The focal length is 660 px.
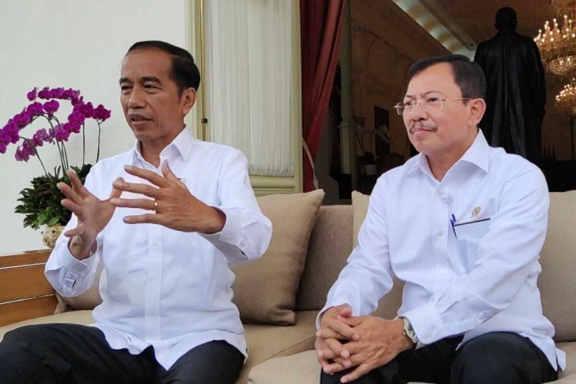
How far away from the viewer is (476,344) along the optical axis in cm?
132

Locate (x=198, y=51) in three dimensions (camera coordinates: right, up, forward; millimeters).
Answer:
(-424, 668, 3141)

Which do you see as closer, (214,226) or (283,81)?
(214,226)

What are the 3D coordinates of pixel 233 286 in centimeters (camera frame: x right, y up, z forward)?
(-17, -30, 206)

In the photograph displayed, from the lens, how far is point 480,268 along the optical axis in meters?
1.36

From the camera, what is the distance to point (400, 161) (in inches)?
314

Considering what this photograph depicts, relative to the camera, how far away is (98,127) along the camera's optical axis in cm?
330

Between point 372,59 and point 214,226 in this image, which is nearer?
point 214,226

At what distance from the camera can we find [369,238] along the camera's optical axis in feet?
5.44

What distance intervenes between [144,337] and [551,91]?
26.2 feet

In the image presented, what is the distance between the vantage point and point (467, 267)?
1.53 metres

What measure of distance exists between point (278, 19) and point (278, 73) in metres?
0.31

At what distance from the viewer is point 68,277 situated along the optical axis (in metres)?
1.55

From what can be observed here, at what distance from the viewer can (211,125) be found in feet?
10.6

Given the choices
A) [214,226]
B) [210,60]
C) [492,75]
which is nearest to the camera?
[214,226]

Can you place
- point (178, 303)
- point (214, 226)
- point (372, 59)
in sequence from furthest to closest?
point (372, 59)
point (178, 303)
point (214, 226)

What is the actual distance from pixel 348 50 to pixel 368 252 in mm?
5616

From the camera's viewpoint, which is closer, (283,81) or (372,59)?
(283,81)

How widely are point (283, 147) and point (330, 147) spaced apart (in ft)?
9.82

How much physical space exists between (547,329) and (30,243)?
2937 millimetres

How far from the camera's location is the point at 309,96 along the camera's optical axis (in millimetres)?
4008

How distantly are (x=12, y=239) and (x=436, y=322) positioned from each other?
297 centimetres

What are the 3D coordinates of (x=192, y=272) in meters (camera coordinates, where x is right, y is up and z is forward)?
(-0.23, -0.20, 1.60)
